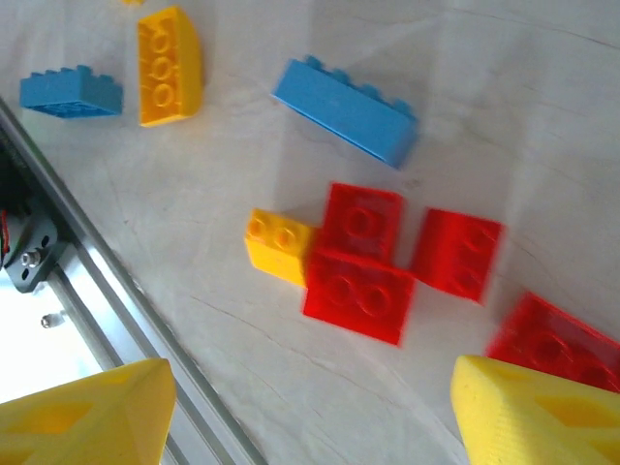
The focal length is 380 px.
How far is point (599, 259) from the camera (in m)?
0.150
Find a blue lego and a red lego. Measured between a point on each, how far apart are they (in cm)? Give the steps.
Blue lego: pixel (382, 128), depth ≈ 15.6 cm
Red lego: pixel (455, 251), depth ≈ 14.5 cm
Difference in the image plane ≈ 5.6 cm
Depth difference = 15.6 - 14.5 = 1.1 cm
Straight-line distance = sqrt(difference in the image plane^2 + depth difference^2) = sqrt(5.6^2 + 1.1^2) = 5.7 cm
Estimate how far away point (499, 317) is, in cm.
16.4
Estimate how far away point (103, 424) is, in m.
0.063
